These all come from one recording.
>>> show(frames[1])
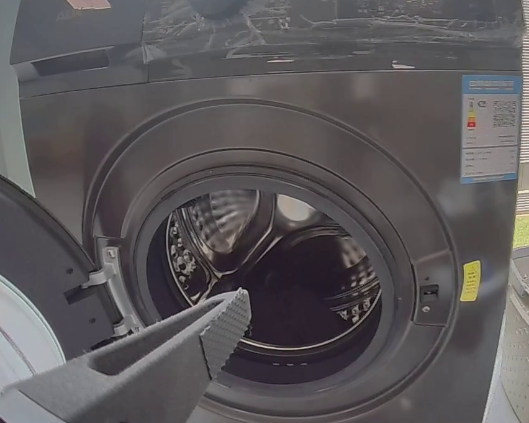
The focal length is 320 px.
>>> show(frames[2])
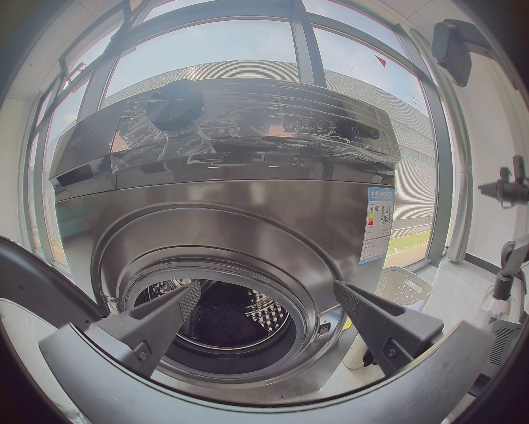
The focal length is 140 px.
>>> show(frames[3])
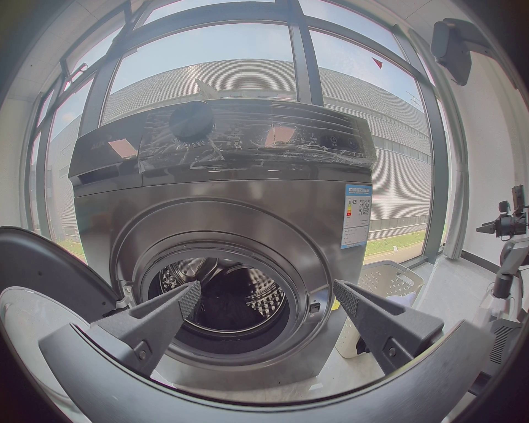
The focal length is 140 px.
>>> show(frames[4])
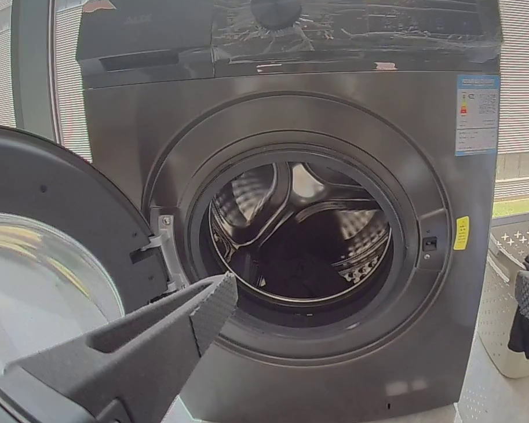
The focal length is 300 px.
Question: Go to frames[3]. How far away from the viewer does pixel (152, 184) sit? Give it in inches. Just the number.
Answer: 5.9

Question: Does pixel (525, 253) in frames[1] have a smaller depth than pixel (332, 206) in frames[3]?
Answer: No

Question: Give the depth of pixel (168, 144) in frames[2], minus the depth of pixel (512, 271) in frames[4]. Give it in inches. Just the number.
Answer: -14.2

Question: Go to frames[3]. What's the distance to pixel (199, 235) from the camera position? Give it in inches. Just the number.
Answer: 6.8

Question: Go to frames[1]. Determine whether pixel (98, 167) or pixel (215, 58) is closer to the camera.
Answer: pixel (215, 58)

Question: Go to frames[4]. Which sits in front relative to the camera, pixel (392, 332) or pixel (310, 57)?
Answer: pixel (310, 57)

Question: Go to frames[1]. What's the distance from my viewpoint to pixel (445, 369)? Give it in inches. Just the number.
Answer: 14.9

